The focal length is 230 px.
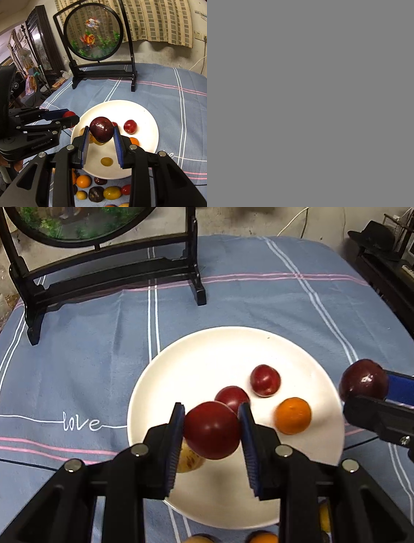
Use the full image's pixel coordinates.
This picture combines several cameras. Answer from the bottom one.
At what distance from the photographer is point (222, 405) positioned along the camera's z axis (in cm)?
11.9

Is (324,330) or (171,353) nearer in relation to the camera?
(171,353)

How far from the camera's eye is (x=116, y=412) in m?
0.273

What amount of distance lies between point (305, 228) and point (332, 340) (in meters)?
0.953

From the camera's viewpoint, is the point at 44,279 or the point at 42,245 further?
the point at 42,245

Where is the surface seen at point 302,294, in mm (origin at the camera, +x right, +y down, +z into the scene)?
(189, -156, 391)

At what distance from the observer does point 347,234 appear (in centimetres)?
93.2

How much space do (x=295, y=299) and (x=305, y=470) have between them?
383 millimetres

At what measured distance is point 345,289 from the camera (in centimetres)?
40.4

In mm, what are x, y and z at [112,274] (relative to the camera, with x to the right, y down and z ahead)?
(-179, -184, 363)

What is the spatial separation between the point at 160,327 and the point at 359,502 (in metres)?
0.353

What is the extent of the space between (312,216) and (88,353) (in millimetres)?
1198

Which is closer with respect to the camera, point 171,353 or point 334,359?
point 171,353

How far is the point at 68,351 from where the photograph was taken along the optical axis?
0.320 metres

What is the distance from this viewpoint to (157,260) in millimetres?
369

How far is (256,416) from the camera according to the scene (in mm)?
270

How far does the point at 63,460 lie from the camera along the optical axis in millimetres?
228
